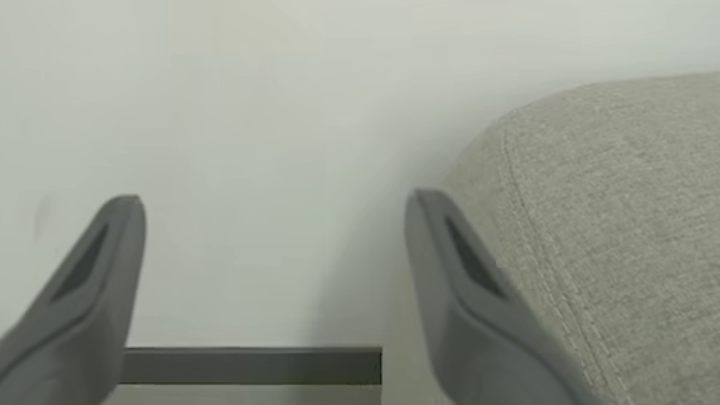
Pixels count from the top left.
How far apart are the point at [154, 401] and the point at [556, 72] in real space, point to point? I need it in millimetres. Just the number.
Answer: 403
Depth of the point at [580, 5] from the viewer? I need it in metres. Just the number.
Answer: 0.363
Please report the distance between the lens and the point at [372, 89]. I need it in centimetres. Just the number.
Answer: 38.5
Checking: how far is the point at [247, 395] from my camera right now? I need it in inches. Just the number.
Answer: 22.2
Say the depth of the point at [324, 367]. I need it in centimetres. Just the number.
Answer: 55.7
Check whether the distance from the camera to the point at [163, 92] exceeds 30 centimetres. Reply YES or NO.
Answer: YES
